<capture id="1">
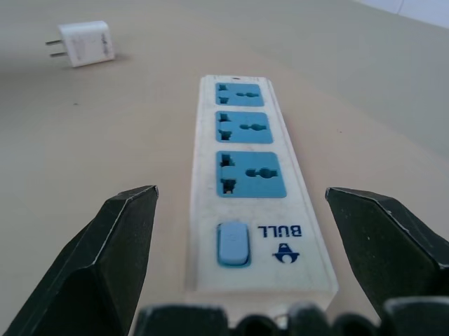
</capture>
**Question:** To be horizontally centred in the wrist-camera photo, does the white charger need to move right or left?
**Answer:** right

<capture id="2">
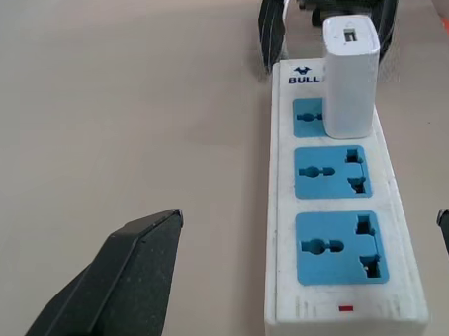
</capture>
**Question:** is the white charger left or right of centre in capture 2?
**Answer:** right

